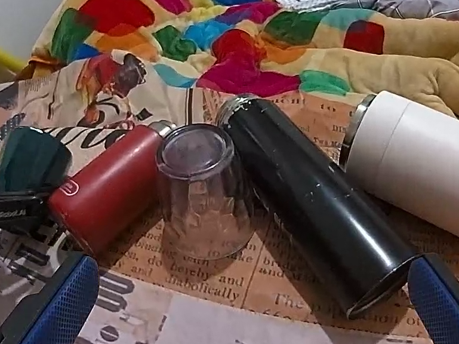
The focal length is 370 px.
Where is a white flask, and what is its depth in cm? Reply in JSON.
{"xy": [435, 166], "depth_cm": 23.5}
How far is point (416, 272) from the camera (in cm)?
10.8
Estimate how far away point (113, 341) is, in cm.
22.6
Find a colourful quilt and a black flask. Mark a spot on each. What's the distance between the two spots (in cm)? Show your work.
Colourful quilt: at (262, 28), depth ≈ 76.9 cm
Black flask: at (316, 202), depth ≈ 23.5 cm
Difference in the image plane ≈ 30.3 cm
Depth difference = 76.9 - 23.5 = 53.4 cm
Distance = sqrt(difference in the image plane^2 + depth difference^2) = sqrt(30.3^2 + 53.4^2) = 61.4 cm
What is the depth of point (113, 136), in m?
0.394
